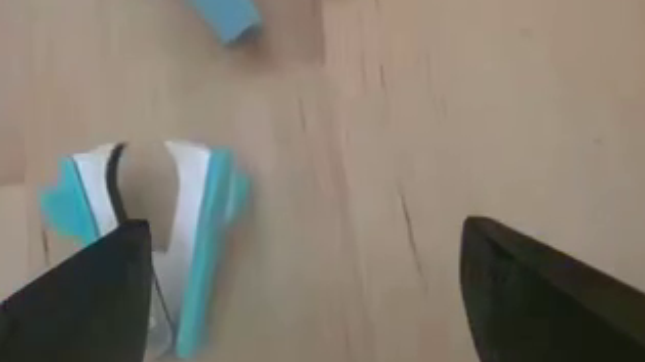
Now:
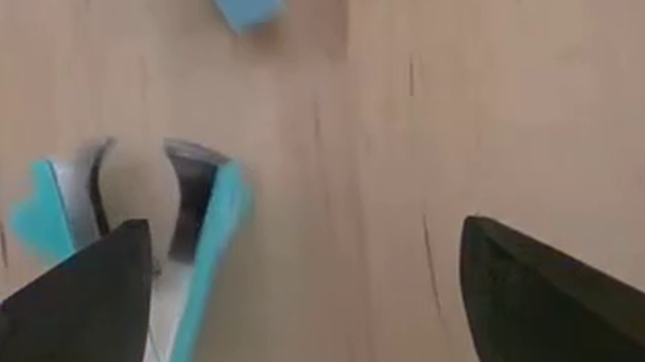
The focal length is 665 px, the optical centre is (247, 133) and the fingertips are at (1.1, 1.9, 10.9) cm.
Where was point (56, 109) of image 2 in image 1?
[85, 127]
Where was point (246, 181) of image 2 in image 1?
[244, 173]
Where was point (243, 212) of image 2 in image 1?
[242, 200]
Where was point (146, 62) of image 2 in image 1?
[155, 80]
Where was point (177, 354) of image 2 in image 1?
[187, 325]
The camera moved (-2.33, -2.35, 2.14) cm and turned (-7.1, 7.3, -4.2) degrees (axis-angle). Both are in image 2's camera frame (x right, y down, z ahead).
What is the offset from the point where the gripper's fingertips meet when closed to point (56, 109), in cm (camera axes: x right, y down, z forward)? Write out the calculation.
Same point in image 1: (85, 127)
Lens distortion: small
Without the rotation = (85, 127) rotated by (7.1, -7.3, 4.2) degrees = (-6, 26)
Parallax in y = 26 − 109 = -83 px
Pixels from centre = 26 − 133 = -107 px
Depth = (focal length × move down − pixels from centre × move ahead) / parallax = (665 × (-2.35) − (-107) × 2.14) / (-83) = (-1562.75 − (-228.98)) / (-83) = -1333.77 / (-83) = 16.1 cm
Right of the camera = (x − centre x) × depth / focal length = (56 − 247) × 16.1 / 665 = -4.6 cm
Down from the camera = (y − centre y) × depth / focal length = (109 − 133) × 16.1 / 665 = -0.6 cm
Offset = (right, down, depth) − fingertips = (-4.6, -0.6, 16.1) − (1.1, 1.9, 10.9) = (-5.7, -2.5, 5.2) cm
Is that point where the fingertips would close? no
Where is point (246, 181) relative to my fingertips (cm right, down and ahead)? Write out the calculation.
Same point in image 1: (244, 173)
Lens distortion: small
Without the rotation = (244, 173) rotated by (7.1, -7.3, 4.2) degrees = (159, 87)
Parallax in y = 87 − 181 = -94 px
Pixels from centre = 87 − 133 = -46 px
Depth = (focal length × move down − pixels from centre × move ahead) / parallax = (665 × (-2.35) − (-46) × 2.14) / (-94) = (-1562.75 − (-98.44)) / (-94) = -1464.31 / (-94) = 15.6 cm
Right of the camera = (x − centre x) × depth / focal length = (246 − 247) × 15.6 / 665 = 0.0 cm
Down from the camera = (y − centre y) × depth / focal length = (181 − 133) × 15.6 / 665 = 1.1 cm
Offset = (right, down, depth) − fingertips = (0.0, 1.1, 15.6) − (1.1, 1.9, 10.9) = (-1.1, -0.8, 4.7) cm
Is that point where the fingertips would close? no
